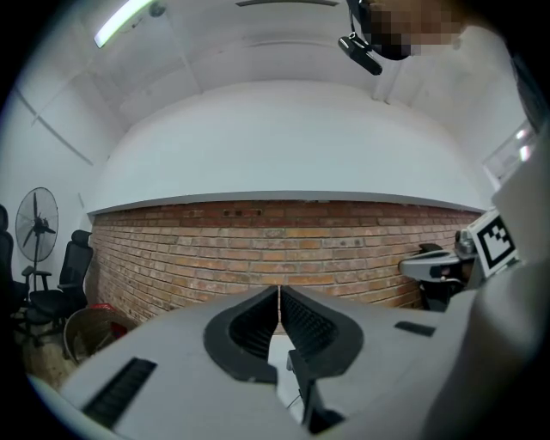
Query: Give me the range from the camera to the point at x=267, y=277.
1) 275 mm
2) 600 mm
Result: 2
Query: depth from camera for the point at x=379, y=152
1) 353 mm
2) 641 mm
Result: 2
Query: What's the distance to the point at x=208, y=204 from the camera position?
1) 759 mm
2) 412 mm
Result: 1
